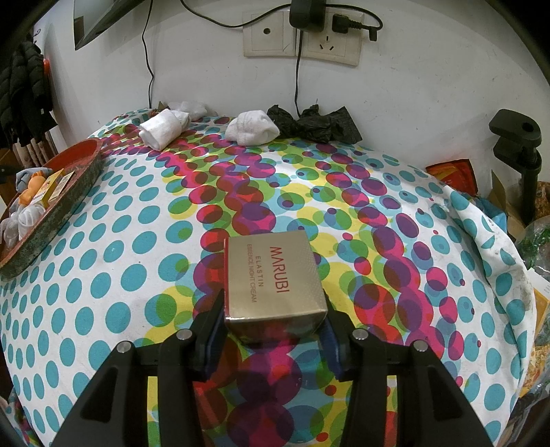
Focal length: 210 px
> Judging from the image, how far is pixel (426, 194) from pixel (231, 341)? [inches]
10.1 in
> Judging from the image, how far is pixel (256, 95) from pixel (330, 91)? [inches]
4.8 in
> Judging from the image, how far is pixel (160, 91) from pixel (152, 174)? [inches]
12.0 in
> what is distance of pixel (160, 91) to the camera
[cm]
35.0 cm
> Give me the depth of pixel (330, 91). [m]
0.236 m
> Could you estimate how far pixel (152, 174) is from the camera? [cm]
22.5 cm
